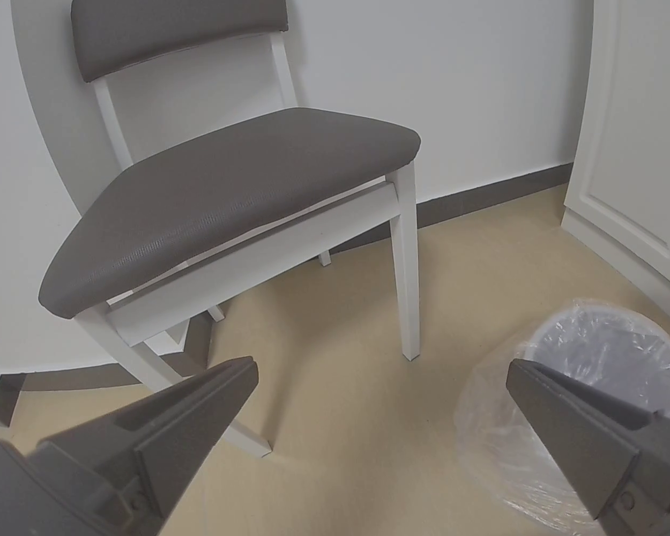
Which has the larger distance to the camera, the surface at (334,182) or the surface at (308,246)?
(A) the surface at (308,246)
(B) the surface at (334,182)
(A) the surface at (308,246)
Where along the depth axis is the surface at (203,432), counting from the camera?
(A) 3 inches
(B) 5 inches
(A) 3 inches
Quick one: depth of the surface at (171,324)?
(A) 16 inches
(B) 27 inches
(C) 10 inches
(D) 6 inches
(C) 10 inches
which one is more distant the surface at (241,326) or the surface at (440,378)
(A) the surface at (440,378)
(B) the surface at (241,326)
(B) the surface at (241,326)
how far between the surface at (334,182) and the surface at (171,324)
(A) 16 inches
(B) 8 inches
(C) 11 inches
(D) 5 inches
(B) 8 inches
